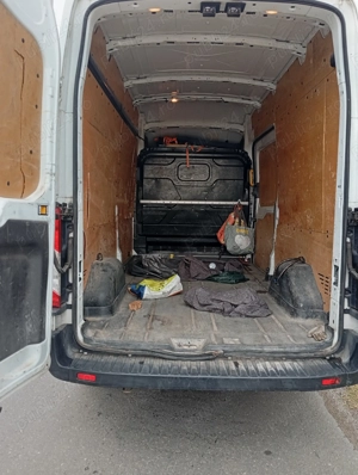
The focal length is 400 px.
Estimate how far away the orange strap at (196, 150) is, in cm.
564.0
